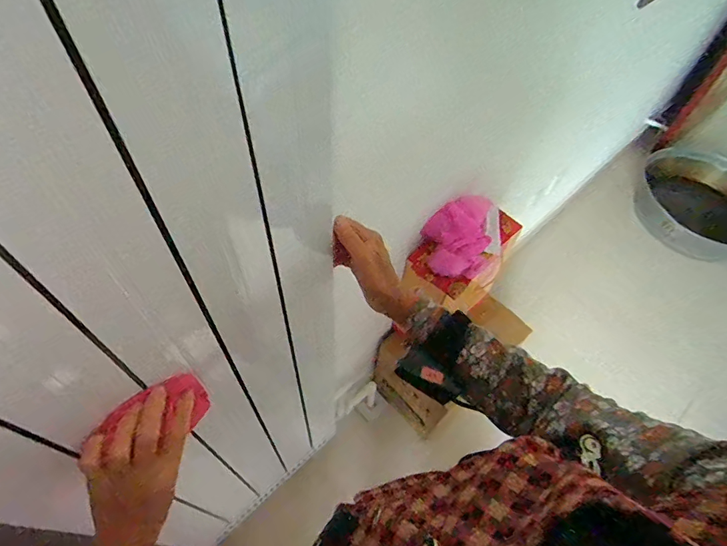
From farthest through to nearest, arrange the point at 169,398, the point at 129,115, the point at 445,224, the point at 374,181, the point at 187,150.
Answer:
the point at 374,181 > the point at 445,224 > the point at 169,398 > the point at 187,150 > the point at 129,115

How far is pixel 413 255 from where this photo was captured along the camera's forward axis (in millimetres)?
974

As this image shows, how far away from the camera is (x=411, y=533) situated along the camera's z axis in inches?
11.10

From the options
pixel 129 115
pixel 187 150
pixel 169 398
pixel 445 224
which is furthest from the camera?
pixel 445 224

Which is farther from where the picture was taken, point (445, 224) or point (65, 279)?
point (445, 224)

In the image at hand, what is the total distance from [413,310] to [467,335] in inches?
2.54

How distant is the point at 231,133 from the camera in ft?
0.978

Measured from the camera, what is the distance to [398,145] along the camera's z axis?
3.566 ft

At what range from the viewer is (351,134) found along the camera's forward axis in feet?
3.573

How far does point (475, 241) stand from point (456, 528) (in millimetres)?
745

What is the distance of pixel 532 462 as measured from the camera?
0.288 m

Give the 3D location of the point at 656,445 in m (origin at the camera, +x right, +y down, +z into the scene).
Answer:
(0.200, 0.118, 0.296)

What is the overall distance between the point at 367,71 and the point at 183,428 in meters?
0.850

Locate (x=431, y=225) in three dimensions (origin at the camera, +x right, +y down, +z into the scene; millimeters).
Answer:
(150, -104, 948)

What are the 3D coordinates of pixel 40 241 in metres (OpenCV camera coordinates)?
(-0.187, -0.018, 0.250)

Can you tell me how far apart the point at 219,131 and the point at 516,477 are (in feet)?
0.991

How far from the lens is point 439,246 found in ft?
3.139

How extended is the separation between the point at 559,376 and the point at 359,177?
2.758 ft

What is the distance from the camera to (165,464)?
402mm

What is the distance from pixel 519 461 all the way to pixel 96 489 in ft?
1.197

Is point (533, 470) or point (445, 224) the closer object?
point (533, 470)

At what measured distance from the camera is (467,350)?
0.457 m

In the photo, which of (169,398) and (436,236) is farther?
(436,236)
